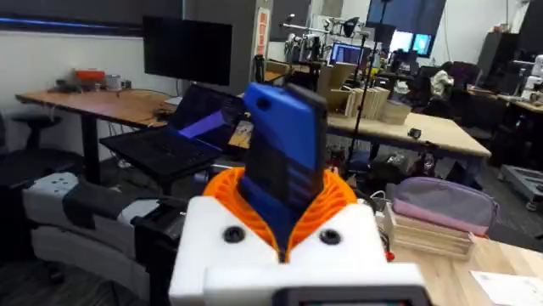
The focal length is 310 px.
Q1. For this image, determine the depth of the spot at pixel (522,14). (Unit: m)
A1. 4.95

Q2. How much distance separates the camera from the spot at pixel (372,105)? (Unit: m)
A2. 2.13

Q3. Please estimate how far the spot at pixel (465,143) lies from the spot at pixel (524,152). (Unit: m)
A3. 2.45

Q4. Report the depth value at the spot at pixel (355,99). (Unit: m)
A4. 2.11

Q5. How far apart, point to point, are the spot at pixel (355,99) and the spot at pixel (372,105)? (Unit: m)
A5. 0.13

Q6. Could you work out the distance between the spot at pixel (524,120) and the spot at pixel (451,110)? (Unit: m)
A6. 0.87

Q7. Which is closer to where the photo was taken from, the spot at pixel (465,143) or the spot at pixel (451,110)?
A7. spot at pixel (465,143)

